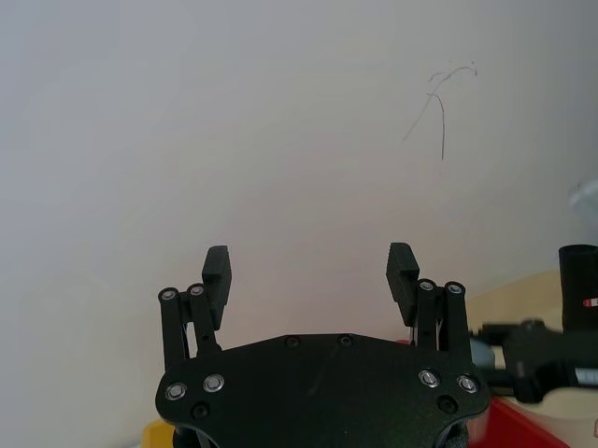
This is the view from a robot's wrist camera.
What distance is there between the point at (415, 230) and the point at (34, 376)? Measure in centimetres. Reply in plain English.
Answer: About 57.6 cm apart.
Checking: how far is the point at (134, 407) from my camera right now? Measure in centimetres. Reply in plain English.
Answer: It's about 46.8 cm away.
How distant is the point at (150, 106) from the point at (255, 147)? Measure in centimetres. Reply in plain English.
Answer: Roughly 13.7 cm.
